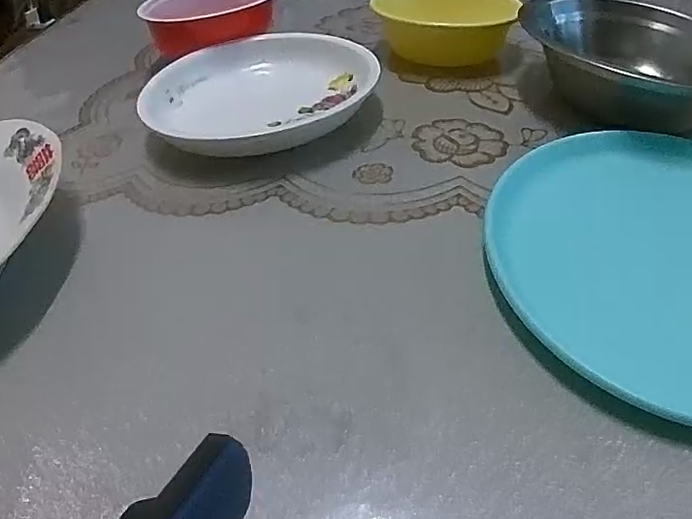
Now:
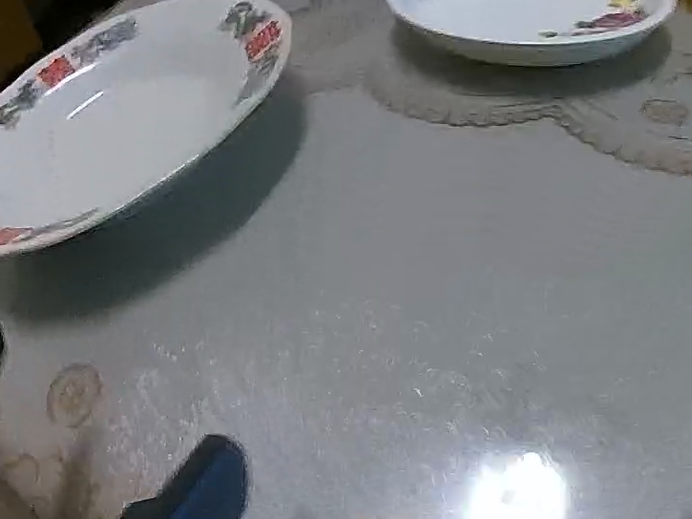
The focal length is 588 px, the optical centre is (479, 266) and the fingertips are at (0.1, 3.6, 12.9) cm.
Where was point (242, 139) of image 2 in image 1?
[29, 250]
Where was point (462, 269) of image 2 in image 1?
[213, 331]
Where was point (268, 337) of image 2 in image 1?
[71, 409]
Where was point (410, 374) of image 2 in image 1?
[183, 420]
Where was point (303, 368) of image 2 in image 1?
[101, 428]
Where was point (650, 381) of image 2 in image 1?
[377, 393]
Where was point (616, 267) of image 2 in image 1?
[335, 308]
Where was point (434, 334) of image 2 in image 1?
[197, 386]
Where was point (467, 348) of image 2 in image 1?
[225, 393]
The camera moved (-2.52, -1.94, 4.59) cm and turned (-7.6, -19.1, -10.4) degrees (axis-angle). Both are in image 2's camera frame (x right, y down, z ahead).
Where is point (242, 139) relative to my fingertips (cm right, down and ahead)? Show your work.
In image 1: (29, 250)
Lens distortion: too large to triangulate
Depth ≈ 25.0 cm
Right of the camera ≈ -10.9 cm
Down from the camera ≈ -5.8 cm
From the fingertips = (right, down, depth) - fingertips = (-10.9, -5.8, 25.0) - (0.1, 3.6, 12.9) = (-11.0, -9.4, 12.1) cm
Between the fingers? no
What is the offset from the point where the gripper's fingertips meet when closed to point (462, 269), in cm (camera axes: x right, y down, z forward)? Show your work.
In image 1: (213, 331)
Lens distortion: large, but it has little effect on this depth
Without the rotation = (213, 331) rotated by (7.6, 19.1, 10.4) degrees = (425, 222)
Disparity in y = 222 - 269 = -47 px
Pixels from centre = 222 - 266 = -44 px
Depth = (focal length × move down - pixels from centre × move ahead) / disparity = (588 × (-1.94) - (-44) × 4.59) / (-47) = (-1140.72 - (-201.96)) / (-47) = -938.76 / (-47) = 20.0 cm
Right of the camera = (x - centre x) × depth / focal length = (462 - 479) × 20.0 / 588 = -0.6 cm
Down from the camera = (y - centre y) × depth / focal length = (269 - 266) × 20.0 / 588 = 0.1 cm
From the fingertips = (right, down, depth) - fingertips = (-0.6, 0.1, 20.0) - (0.1, 3.6, 12.9) = (-0.7, -3.5, 7.1) cm
Between the fingers? no
